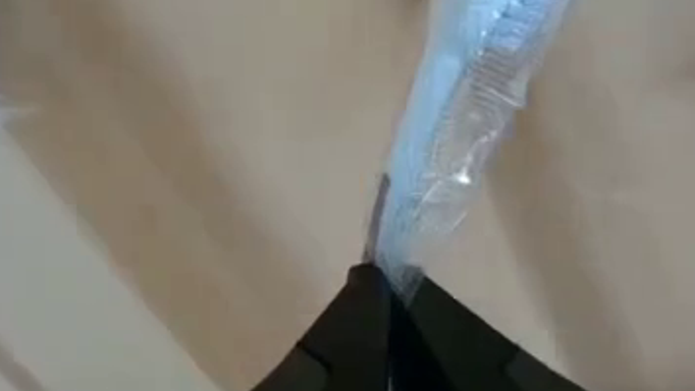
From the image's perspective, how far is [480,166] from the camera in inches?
6.14

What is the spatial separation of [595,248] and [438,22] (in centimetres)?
8.0

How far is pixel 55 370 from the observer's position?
16.2 centimetres

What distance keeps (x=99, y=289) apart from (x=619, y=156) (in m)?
0.134

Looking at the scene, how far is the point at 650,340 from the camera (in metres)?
0.193

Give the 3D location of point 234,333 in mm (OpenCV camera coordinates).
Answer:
(-30, 36, 166)

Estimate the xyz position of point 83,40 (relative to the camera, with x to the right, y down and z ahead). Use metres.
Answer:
(-0.054, -0.032, 0.128)

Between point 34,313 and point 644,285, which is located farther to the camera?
point 644,285

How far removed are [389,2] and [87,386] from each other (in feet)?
0.404

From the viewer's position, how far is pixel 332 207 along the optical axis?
155mm

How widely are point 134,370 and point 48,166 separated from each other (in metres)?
0.060

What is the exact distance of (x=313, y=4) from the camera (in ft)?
0.436

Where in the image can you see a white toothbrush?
(487, 61)

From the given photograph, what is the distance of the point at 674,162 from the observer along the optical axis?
166mm

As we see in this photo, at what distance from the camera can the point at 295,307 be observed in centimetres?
16.6

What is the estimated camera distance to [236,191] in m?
0.149

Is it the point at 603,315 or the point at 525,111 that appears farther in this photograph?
the point at 603,315

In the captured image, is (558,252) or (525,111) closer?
(525,111)
